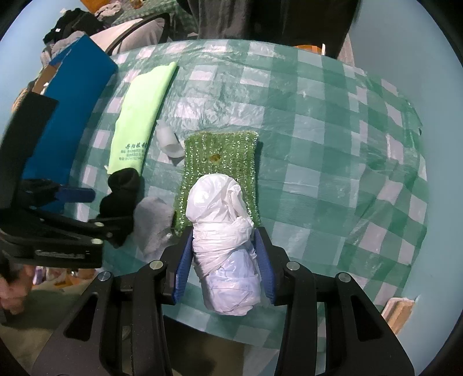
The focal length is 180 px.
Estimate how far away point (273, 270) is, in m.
0.074
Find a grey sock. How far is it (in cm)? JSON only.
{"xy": [153, 216], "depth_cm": 16.2}
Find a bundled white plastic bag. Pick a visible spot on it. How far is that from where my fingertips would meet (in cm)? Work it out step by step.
Where the fingertips would meet: at (225, 236), depth: about 12.9 cm
Bundled white plastic bag: at (225, 268), depth: about 9.5 cm
Ahead = object depth - fingertip depth = 9.5 - 12.9 = -3.4 cm
Right of the fingertips: about 0.0 cm
Down from the fingertips: about 1.0 cm
Straight-line distance = sqrt(ahead^2 + right^2 + down^2) = sqrt((-3.4)^2 + 0.0^2 + 1.0^2) = 3.5 cm
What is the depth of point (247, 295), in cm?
9.0
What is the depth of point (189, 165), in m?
0.174
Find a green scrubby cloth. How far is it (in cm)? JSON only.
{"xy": [209, 153], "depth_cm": 17.1}
